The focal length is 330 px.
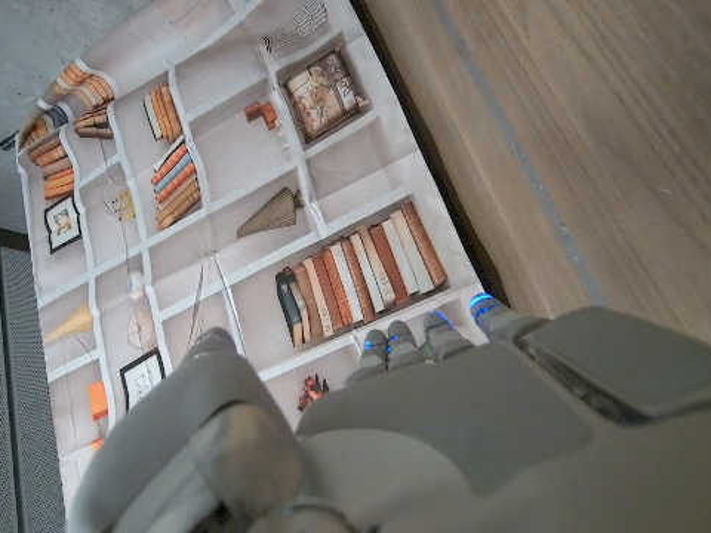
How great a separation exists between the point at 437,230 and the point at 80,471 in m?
0.75

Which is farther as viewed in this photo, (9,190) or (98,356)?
(9,190)

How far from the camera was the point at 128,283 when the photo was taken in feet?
1.99

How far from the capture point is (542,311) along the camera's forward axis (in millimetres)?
373

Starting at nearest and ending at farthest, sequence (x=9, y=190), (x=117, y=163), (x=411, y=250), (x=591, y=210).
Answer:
(x=591, y=210) < (x=411, y=250) < (x=117, y=163) < (x=9, y=190)

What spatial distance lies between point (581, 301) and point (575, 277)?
0.02m

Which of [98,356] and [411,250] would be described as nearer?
[411,250]

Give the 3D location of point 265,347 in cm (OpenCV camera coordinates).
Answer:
(-15.1, 12.3, 52.6)

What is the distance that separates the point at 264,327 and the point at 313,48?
493 mm

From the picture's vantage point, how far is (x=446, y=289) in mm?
480

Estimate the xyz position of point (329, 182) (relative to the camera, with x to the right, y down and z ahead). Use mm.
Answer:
(-48, -131, 568)

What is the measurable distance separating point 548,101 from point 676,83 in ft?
0.29

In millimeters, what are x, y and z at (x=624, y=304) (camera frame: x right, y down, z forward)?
(175, 24, 239)

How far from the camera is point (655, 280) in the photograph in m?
0.20

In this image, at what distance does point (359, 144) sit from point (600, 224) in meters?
0.41

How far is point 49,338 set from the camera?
0.62 metres

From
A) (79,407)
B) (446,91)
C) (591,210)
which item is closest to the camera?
(591,210)

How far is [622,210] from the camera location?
0.687 ft

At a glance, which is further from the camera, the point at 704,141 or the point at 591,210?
the point at 591,210

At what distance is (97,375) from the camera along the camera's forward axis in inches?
22.77

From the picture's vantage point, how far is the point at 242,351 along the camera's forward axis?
53.3 cm

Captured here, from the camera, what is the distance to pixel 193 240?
60.3cm

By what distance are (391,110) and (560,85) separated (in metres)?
0.38
